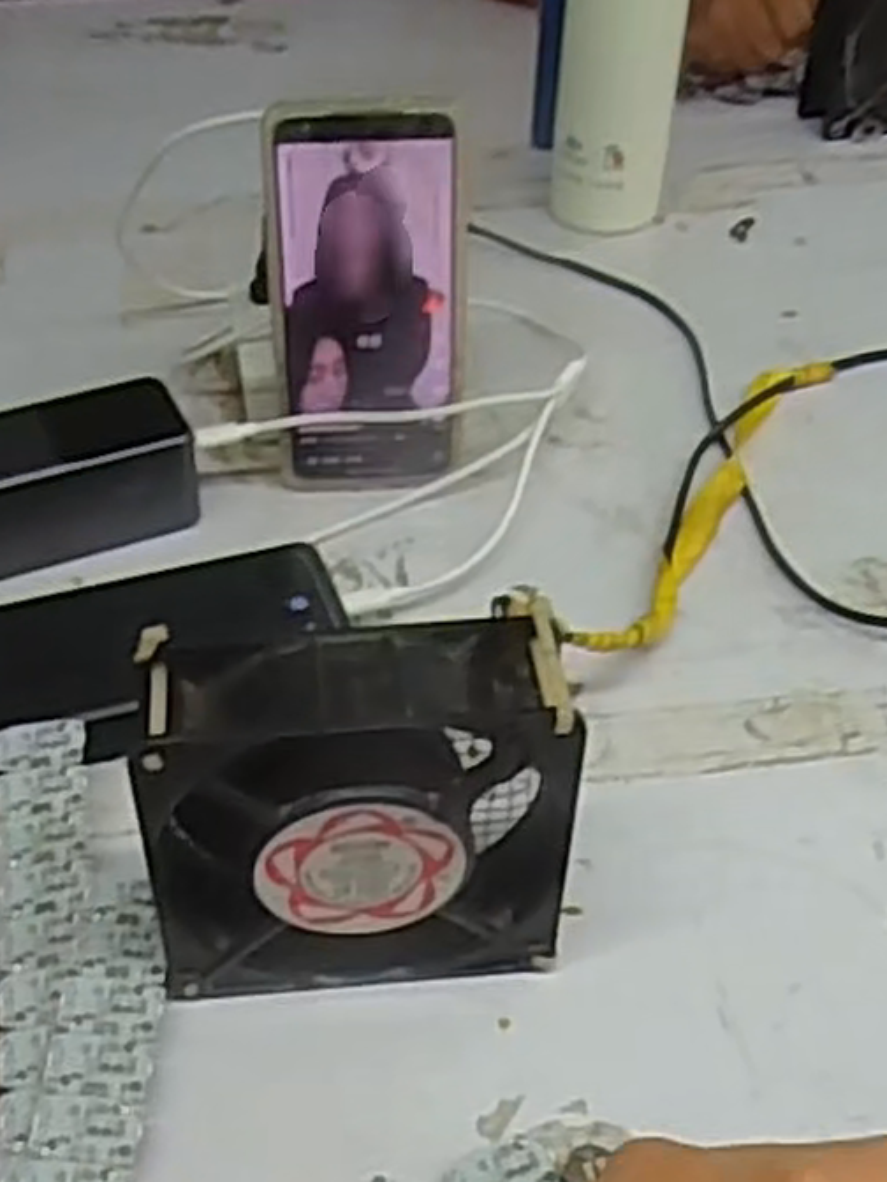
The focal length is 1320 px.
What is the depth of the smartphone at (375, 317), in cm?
56.0
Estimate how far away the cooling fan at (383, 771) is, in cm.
39.0
